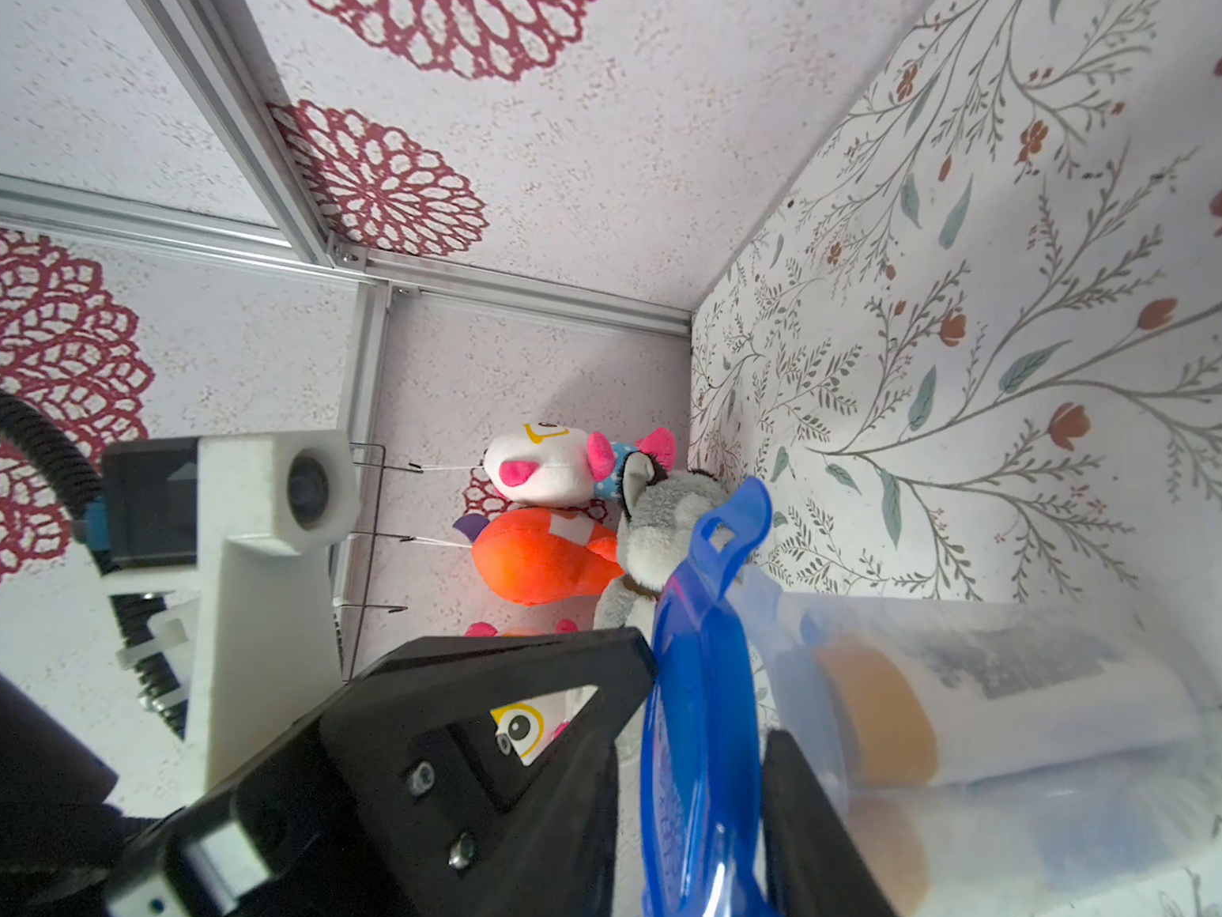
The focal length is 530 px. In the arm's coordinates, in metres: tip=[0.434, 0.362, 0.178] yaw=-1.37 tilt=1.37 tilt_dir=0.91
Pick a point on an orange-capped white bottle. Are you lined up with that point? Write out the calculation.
Orange-capped white bottle: pixel (997, 703)
Going straight down, the gripper lands at: (924, 756)
Gap right in the picture ≈ -0.005 m (as if seen from straight overhead; perspective puts the point's pixel right of the landing spot)
Gap up in the picture ≈ 0.009 m
Picture right, in the arm's axes = (cos(yaw), sin(yaw)) = (cos(-1.37), sin(-1.37)) = (0.199, -0.980)
Picture up, in the arm's axes = (-sin(yaw), cos(yaw)) = (0.980, 0.199)
Move = gap right × picture right + gap up × picture up = -0.005 × (0.199, -0.980) + 0.009 × (0.980, 0.199) = (0.008, 0.007) m
Target = tip + move = (0.434, 0.362) + (0.008, 0.007) = (0.442, 0.369) m
Length of the move = √(0.008² + 0.007²) = 0.011 m
Lined up (within 0.02 m)? 0.011 < 0.02, so yes
